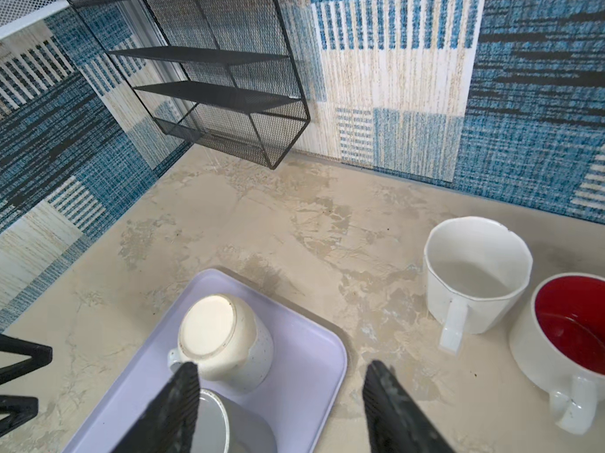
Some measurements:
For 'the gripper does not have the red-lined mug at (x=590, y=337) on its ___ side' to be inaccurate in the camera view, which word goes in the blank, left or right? Right
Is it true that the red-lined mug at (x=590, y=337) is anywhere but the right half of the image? No
